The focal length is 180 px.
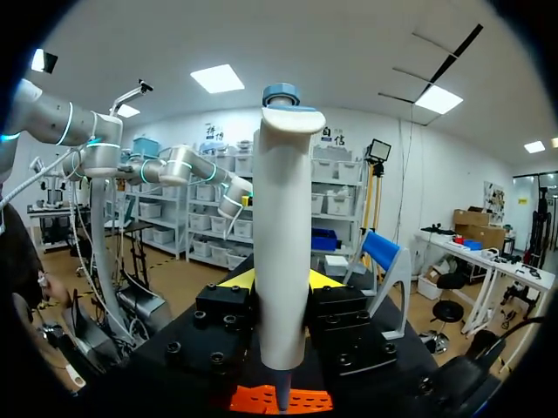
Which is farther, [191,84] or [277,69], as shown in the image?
[191,84]

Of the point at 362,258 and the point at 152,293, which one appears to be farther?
the point at 362,258

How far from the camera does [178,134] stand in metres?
3.05

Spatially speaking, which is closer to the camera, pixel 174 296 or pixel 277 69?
pixel 174 296

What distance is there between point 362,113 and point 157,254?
161.20 inches

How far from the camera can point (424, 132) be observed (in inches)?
93.21

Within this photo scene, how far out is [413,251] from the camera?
7.920ft

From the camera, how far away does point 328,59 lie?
1.49 m

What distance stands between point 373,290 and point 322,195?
1506 mm

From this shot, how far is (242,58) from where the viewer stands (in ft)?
5.14

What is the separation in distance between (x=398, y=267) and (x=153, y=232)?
3505 millimetres

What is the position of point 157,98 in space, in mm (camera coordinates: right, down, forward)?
(-2176, -1819, 2243)

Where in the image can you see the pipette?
(283, 252)

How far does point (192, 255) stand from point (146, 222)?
4.350ft

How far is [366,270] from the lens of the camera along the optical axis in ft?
2.82

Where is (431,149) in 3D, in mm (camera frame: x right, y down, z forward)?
(2611, -958, 2351)

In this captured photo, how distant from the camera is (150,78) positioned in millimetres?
1619

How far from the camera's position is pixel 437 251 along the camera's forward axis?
2290mm
